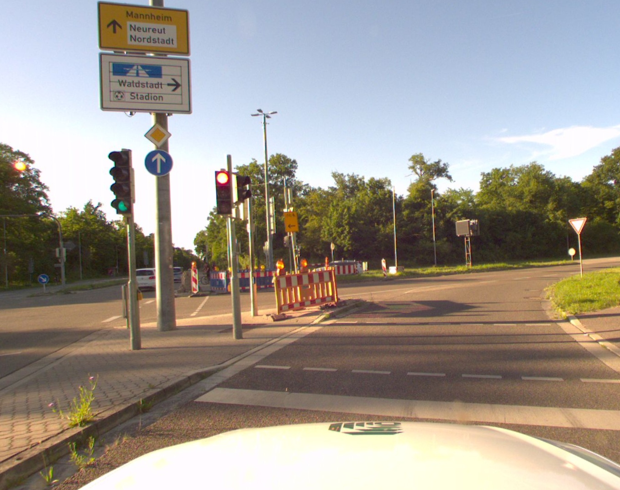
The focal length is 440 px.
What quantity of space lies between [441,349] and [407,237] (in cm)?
5809

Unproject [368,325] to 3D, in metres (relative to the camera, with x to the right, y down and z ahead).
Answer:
(1.32, 1.72, 9.48)

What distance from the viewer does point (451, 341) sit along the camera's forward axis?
747cm

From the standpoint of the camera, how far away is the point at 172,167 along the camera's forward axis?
412 inches

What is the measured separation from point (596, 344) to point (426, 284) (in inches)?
593

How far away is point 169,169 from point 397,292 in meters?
10.5

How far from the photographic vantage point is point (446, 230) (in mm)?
63696

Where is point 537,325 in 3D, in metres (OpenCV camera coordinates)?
(4.71, 1.64, 8.61)

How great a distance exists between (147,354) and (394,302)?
8206 mm

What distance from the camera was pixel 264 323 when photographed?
1050 cm

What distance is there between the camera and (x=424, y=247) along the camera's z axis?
58765mm

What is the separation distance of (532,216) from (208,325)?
72349 mm

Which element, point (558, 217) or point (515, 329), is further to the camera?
point (558, 217)

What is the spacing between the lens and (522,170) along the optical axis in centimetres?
7385

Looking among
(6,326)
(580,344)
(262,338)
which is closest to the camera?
(580,344)

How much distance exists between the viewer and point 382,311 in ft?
37.7

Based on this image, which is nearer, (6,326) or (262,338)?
(262,338)

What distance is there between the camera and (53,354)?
8.46 m

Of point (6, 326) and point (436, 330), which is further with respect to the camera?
point (6, 326)

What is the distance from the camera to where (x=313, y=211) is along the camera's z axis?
208ft

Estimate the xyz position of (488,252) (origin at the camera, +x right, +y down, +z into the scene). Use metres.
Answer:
(26.61, 1.08, 62.81)

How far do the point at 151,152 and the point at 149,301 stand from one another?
36.4 ft

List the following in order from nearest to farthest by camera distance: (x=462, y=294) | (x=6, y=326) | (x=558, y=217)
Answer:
(x=6, y=326) < (x=462, y=294) < (x=558, y=217)
